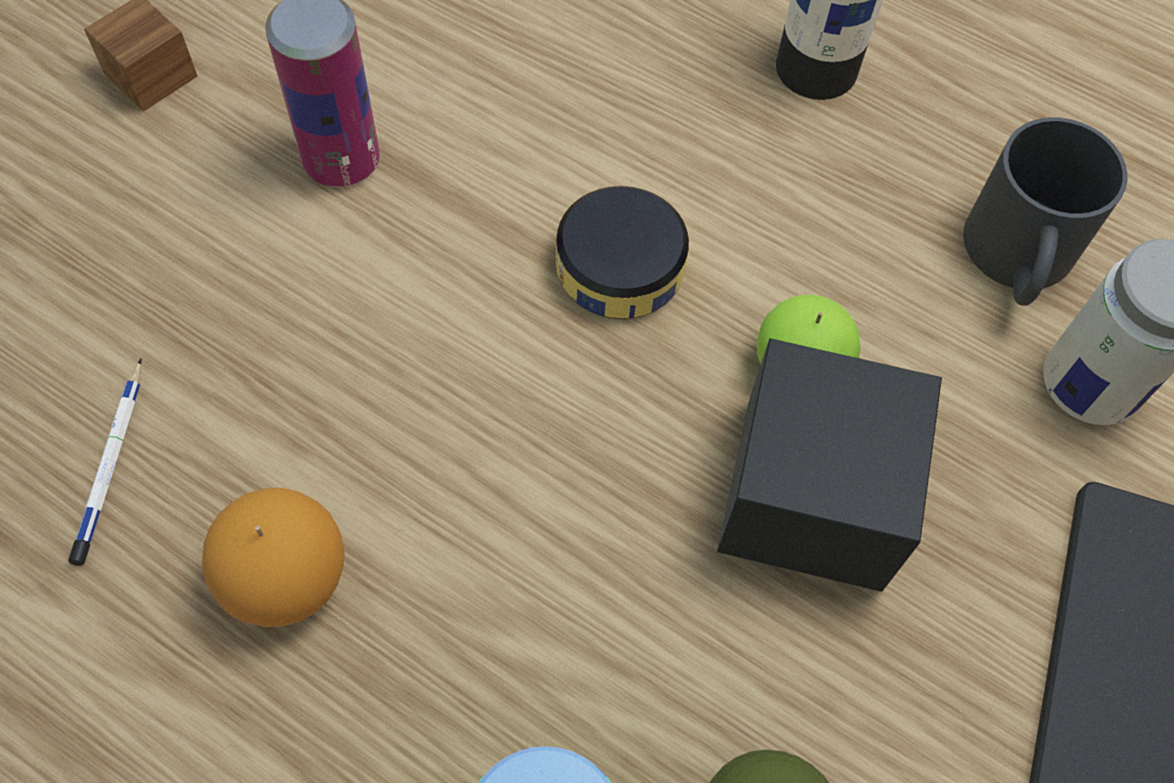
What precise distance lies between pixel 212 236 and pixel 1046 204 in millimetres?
563

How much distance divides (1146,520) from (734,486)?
0.25 m

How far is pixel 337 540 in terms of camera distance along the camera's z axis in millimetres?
692

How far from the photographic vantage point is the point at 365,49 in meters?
0.91

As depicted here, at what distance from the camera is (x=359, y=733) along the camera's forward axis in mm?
690

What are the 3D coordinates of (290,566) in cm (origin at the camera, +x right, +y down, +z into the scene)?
(-15.7, 9.2, 66.4)

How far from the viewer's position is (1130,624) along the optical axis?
0.72 metres

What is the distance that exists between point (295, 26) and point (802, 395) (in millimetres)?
366

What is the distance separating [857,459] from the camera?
2.231 feet

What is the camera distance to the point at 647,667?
0.71 metres

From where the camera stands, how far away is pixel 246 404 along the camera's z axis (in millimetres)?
778

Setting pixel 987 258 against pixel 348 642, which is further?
pixel 987 258

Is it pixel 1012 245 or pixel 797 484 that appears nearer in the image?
pixel 797 484

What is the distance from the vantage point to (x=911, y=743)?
697 mm

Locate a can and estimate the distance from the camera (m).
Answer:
[621, 251], 0.795 m

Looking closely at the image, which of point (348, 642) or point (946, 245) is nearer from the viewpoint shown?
point (348, 642)

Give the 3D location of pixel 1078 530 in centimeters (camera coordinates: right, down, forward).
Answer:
(29.1, 8.2, 74.5)

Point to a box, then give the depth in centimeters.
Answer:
(832, 466), 67.8 centimeters

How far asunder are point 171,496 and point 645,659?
29.6cm
